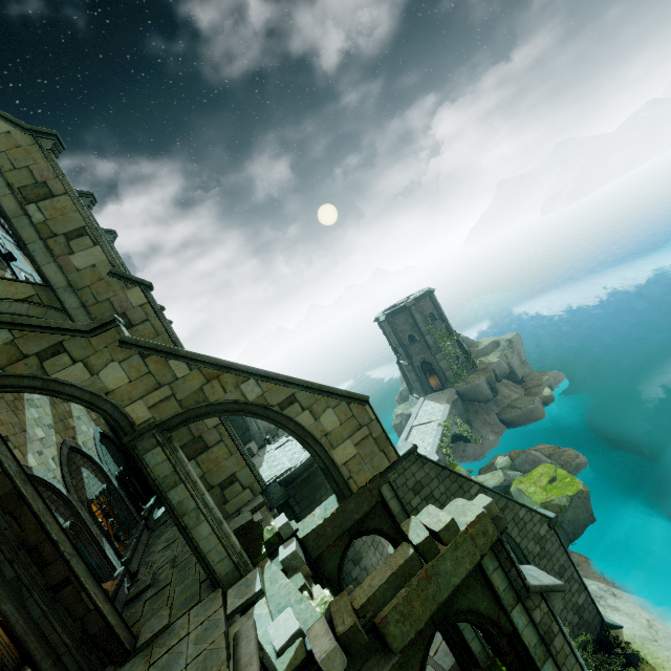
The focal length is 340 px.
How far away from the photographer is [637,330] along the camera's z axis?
4953 centimetres

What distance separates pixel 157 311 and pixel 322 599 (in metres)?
10.8

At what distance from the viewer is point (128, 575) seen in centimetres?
1197

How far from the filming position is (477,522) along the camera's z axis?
6.92m

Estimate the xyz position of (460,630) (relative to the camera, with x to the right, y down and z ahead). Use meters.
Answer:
(4.09, 9.64, 10.96)

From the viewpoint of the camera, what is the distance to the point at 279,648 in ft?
19.5

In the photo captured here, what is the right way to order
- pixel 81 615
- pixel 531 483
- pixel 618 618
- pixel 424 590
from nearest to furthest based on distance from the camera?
pixel 424 590 → pixel 81 615 → pixel 618 618 → pixel 531 483

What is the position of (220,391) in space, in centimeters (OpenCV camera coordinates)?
(-319, 156, 932)

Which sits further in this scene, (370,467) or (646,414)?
(646,414)

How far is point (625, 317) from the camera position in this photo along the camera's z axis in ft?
189

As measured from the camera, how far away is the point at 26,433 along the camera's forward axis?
36.8 feet

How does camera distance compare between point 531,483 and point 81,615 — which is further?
point 531,483

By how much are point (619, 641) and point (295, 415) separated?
1570 cm

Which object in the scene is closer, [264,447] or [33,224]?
[33,224]

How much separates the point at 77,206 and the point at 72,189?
785 mm

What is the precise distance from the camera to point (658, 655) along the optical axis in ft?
40.3

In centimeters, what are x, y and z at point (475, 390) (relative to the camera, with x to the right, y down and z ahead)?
(1348, 530, 3231)

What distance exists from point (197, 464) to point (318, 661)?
347 inches

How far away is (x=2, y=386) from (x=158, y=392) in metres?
3.19

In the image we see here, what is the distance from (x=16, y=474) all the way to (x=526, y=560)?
1614 cm

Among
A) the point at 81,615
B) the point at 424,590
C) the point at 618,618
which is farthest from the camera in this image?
the point at 618,618

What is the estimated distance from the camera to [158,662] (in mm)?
7395

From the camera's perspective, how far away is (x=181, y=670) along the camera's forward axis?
6.86m
